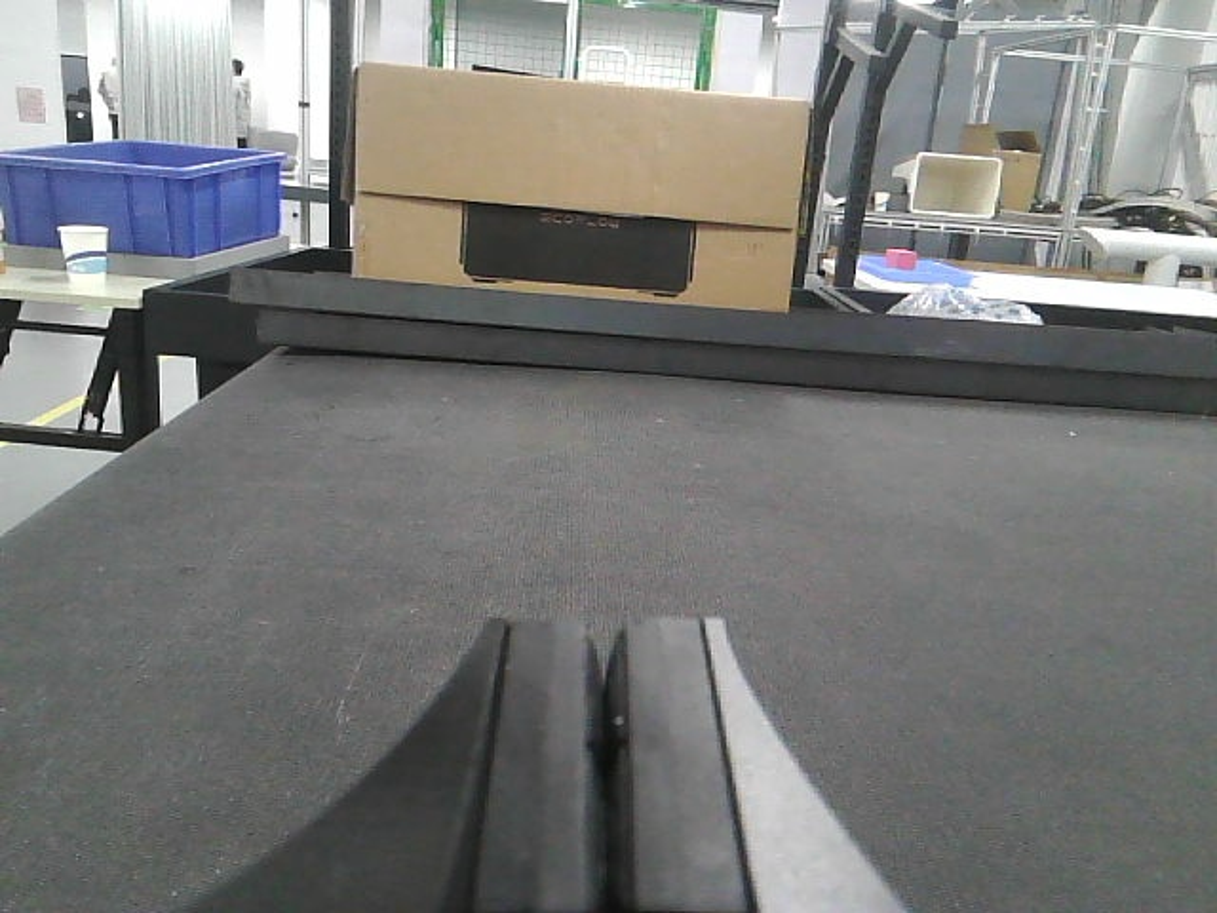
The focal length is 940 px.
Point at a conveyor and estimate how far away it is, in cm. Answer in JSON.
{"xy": [571, 476], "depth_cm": 66.9}
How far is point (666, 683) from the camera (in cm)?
9.8
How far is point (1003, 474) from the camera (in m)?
0.749
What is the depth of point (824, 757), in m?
0.384
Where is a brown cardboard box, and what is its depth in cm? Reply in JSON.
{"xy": [571, 141], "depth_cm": 92.2}
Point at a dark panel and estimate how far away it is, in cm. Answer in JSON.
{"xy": [577, 248], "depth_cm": 94.6}
